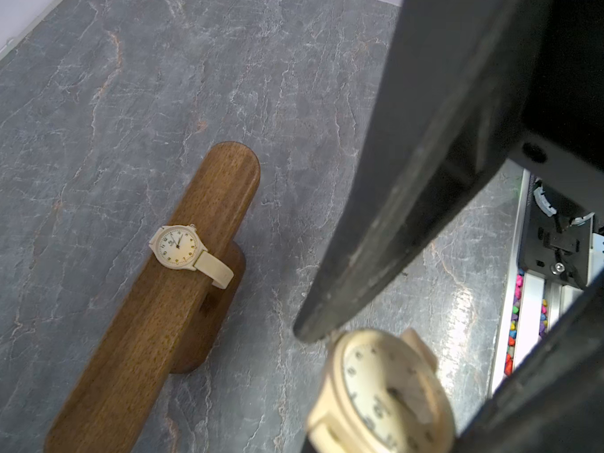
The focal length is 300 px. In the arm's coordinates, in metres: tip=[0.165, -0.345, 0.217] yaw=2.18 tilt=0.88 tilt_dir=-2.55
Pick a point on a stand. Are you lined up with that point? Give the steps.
Stand: at (145, 340)
Going straight down, the gripper lands at: (336, 420)
Offset right in the picture ≈ -0.133 m
Offset up in the picture ≈ 0.039 m
Picture right, in the arm's axes = (cos(yaw), sin(yaw)) = (cos(2.18), sin(2.18)) = (-0.572, 0.820)
Picture up, in the arm's axes = (-sin(yaw), cos(yaw)) = (-0.820, -0.572)
Move = offset right × picture right + offset up × picture up = -0.133 × (-0.572, 0.820) + 0.039 × (-0.820, -0.572) = (0.044, -0.131) m
Goal = tip + move = (0.165, -0.345) + (0.044, -0.131) = (0.209, -0.476) m
Distance to move = √(0.044² + (-0.131)²) = 0.138 m
Lined up (within 0.02 m)? 0.138 ≥ 0.02, so no
